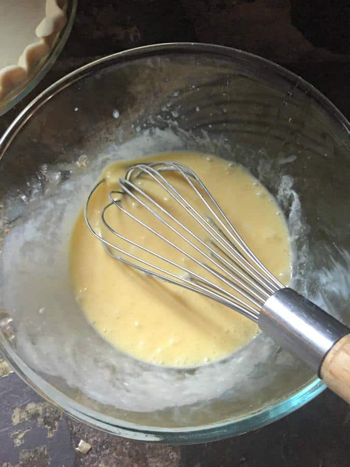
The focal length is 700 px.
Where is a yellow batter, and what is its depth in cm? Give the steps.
Pixel: (161, 303)
Endpoints: (101, 334), (267, 192)
Size in pixels = √((267 − 101)² + (334 − 192)²) = 218 px
Real size ≈ 14.8 cm
Depth = focal length × real size / size in pixels = 700 × 14.8 / 218 = 47.5 cm
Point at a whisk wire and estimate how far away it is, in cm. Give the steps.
Pixel: (210, 249)
Endpoints: (103, 179), (265, 298)
Size in pixels = √((265 − 103)² + (298 − 179)²) = 201 px
Real size ≈ 13.1 cm
Depth = focal length × real size / size in pixels = 700 × 13.1 / 201 = 45.6 cm
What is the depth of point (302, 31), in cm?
49.1
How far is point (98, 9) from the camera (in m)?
0.497
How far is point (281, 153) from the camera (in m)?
0.470
